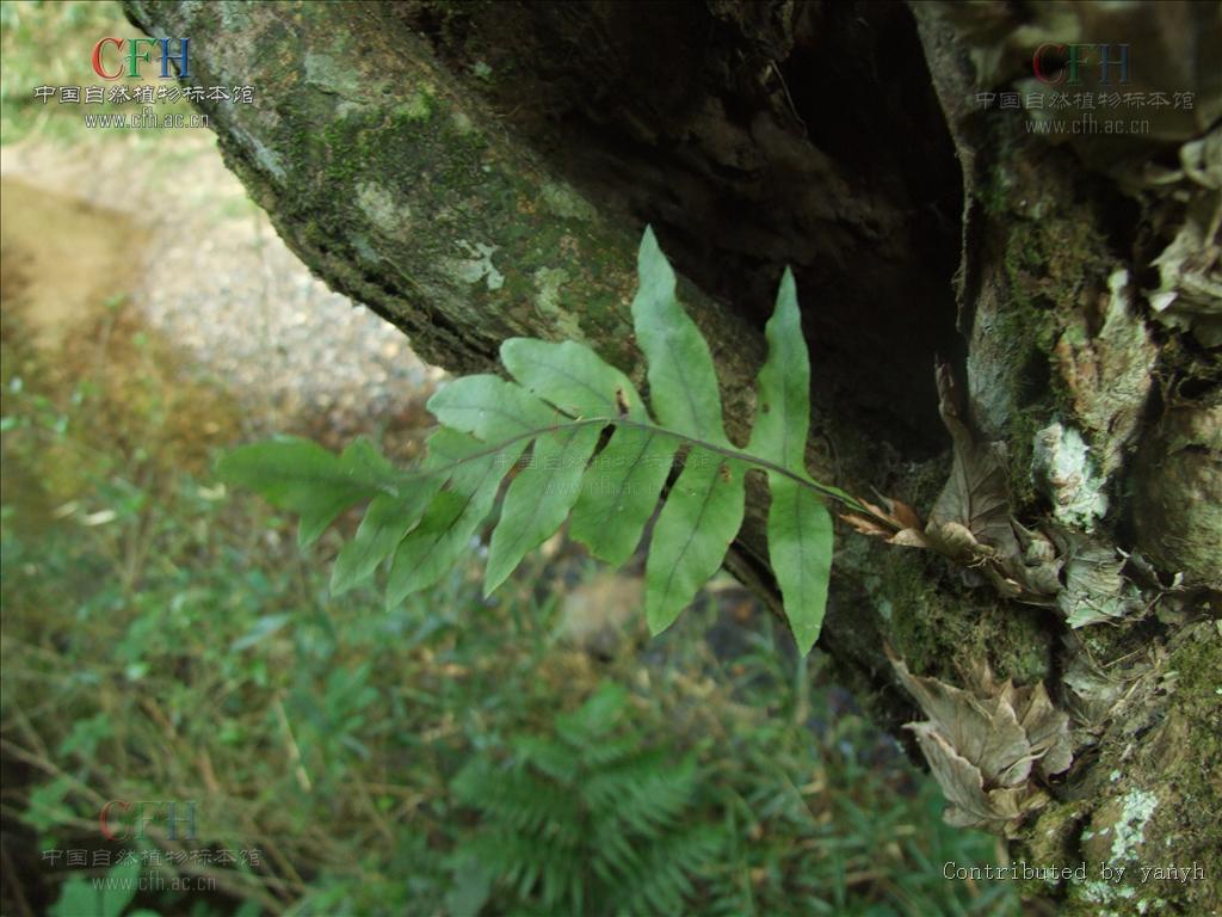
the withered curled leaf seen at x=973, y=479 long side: 7.2 centimetres
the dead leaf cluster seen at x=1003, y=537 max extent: 10.6 centimetres
